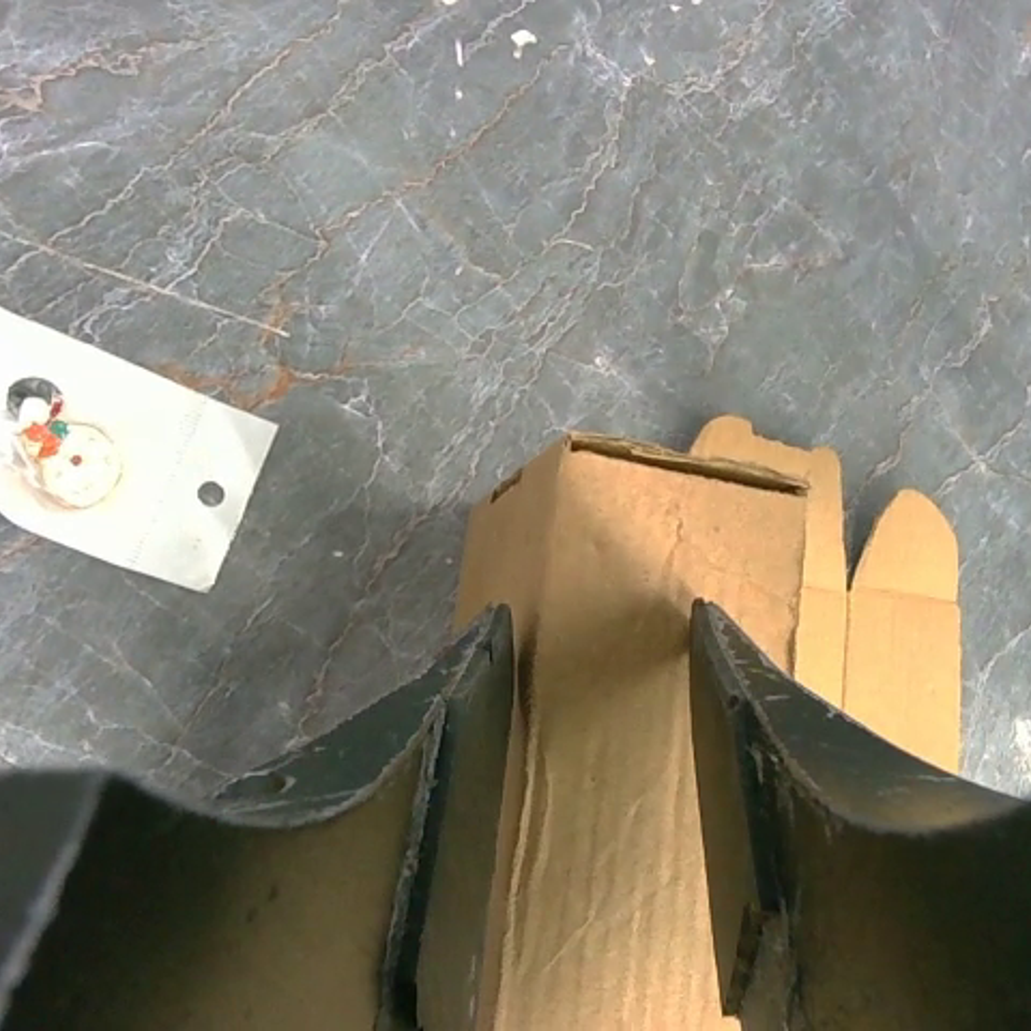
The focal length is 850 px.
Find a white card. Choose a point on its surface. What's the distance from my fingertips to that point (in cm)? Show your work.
Where the fingertips would meet: pixel (597, 628), depth: about 14.9 cm
White card: pixel (160, 462), depth: about 19.6 cm
Ahead = object depth - fingertip depth = 19.6 - 14.9 = 4.7 cm
Right of the fingertips: about -10.3 cm
Down from the fingertips: about -3.2 cm
Straight-line distance = sqrt(ahead^2 + right^2 + down^2) = sqrt(4.7^2 + (-10.3)^2 + (-3.2)^2) = 11.8 cm
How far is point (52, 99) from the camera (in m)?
0.194
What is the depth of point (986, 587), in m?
0.333
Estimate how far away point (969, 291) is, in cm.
34.8
